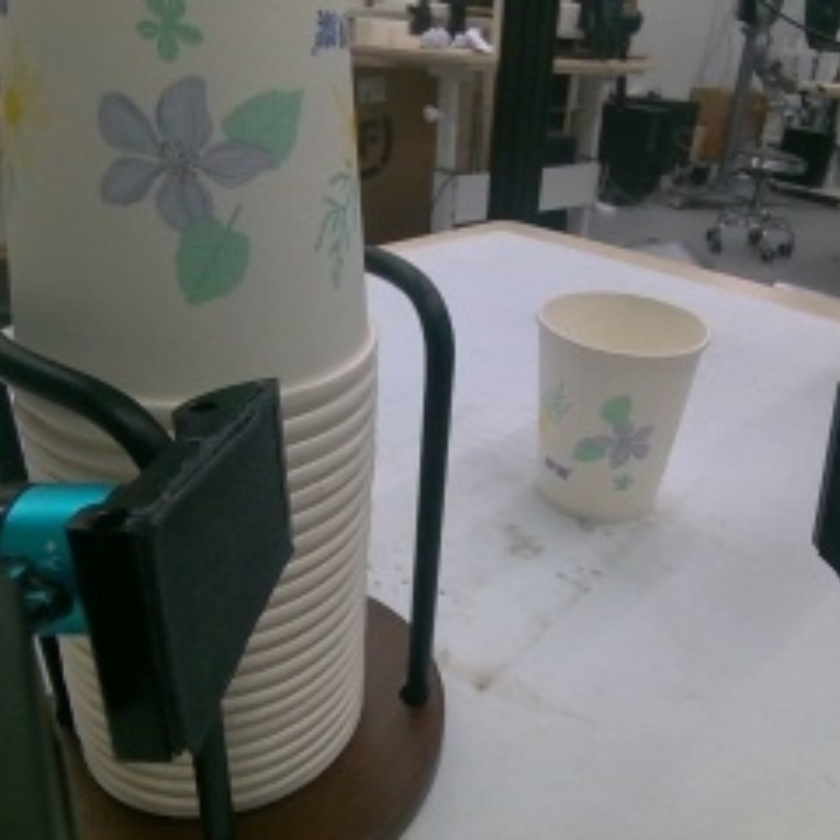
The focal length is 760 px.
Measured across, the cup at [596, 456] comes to 55 millimetres.
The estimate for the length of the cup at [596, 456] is 100 millimetres.
